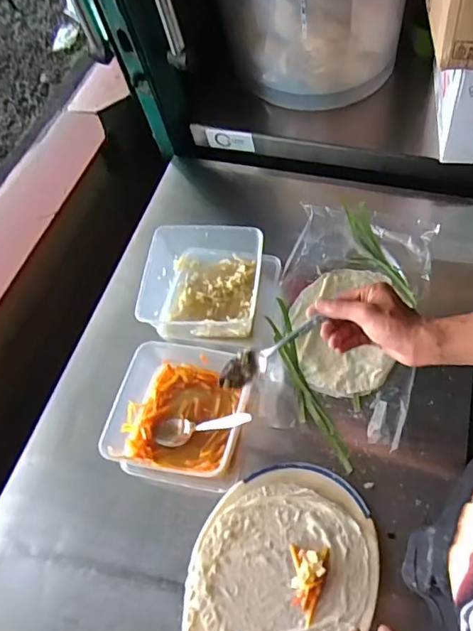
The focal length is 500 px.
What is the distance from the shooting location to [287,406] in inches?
28.49

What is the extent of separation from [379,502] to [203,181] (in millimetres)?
717

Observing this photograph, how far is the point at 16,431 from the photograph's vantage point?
1.009 m

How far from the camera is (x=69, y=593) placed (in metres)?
0.651

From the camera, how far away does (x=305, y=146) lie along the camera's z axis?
92.2 cm

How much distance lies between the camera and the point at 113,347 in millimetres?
838

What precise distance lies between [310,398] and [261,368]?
158 millimetres

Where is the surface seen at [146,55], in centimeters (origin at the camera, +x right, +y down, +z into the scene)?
(-13.2, -42.1, 85.6)

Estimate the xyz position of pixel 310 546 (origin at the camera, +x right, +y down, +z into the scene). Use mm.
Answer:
(97, 283, 607)

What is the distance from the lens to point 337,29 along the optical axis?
31.55 inches

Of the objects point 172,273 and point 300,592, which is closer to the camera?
point 300,592

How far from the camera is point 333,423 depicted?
27.13 inches

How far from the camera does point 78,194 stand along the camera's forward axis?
1.111 m

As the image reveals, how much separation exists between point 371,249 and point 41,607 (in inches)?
26.09

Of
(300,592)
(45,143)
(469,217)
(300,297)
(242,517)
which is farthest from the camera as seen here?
(45,143)

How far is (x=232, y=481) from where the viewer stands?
683mm

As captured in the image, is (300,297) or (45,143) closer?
(300,297)

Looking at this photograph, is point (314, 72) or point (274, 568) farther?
point (314, 72)

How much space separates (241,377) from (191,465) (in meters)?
0.165

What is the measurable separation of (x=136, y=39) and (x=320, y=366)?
0.588m

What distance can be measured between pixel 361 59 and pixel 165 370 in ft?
2.094

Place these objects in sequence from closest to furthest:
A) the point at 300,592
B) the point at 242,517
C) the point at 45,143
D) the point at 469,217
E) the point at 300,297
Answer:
the point at 300,592
the point at 242,517
the point at 300,297
the point at 469,217
the point at 45,143

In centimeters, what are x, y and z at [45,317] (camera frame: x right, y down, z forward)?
(-36.4, 0.5, 110.3)
